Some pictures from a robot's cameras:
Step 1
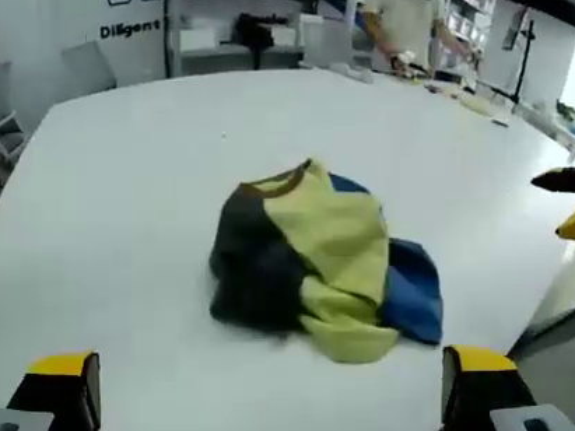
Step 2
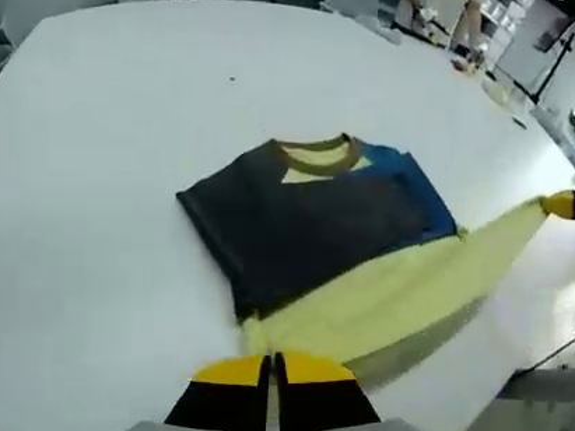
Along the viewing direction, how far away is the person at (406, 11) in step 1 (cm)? It's roughly 121 cm from the lens.
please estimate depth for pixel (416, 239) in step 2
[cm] That's 34 cm.
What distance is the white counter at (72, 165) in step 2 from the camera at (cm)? The depth is 28 cm.
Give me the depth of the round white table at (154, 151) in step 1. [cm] 52 cm or so.
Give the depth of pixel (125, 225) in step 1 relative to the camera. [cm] That's 35 cm.
